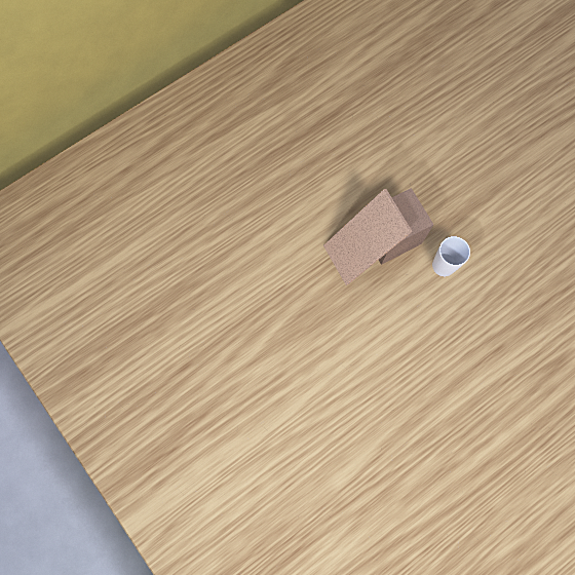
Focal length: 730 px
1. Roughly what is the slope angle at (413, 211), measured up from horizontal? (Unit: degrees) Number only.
0
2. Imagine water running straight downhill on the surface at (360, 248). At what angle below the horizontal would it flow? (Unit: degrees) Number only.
55
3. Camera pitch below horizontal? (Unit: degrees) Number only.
74
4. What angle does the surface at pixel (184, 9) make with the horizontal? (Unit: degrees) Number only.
90
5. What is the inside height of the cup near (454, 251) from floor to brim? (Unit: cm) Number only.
7.0
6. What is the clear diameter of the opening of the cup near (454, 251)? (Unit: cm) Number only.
4.6
